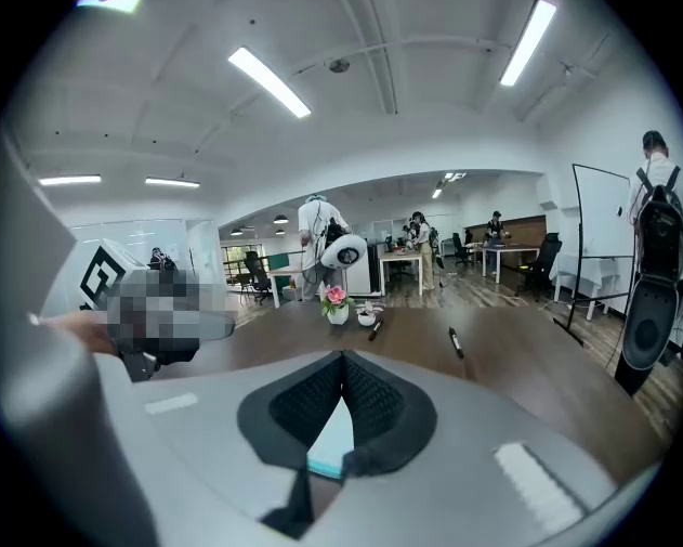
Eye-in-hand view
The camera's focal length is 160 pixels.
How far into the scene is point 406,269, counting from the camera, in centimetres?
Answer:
About 406.1 cm.
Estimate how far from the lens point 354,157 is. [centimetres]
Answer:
About 252.6 cm.
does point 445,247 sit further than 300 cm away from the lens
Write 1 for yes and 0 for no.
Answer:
1
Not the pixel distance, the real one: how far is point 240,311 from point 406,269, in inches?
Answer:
About 154.8 in.
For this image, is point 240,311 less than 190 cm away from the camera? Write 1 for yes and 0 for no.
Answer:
0
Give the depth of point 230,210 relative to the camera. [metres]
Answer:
About 3.881 m.
